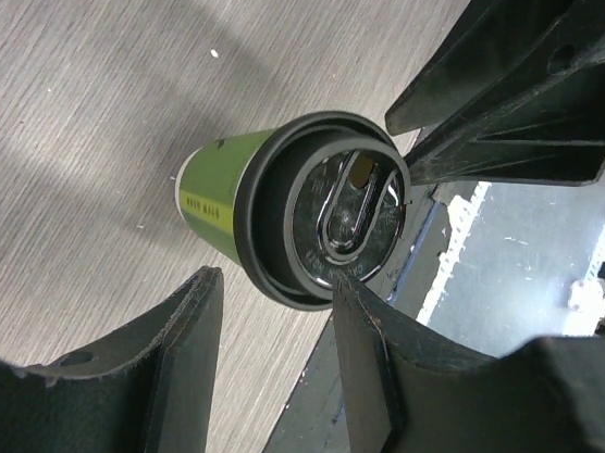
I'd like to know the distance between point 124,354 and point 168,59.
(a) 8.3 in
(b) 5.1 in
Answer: (a) 8.3 in
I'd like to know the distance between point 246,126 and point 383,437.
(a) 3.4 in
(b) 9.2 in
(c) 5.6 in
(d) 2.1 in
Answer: (b) 9.2 in
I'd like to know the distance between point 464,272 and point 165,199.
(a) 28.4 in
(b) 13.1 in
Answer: (b) 13.1 in
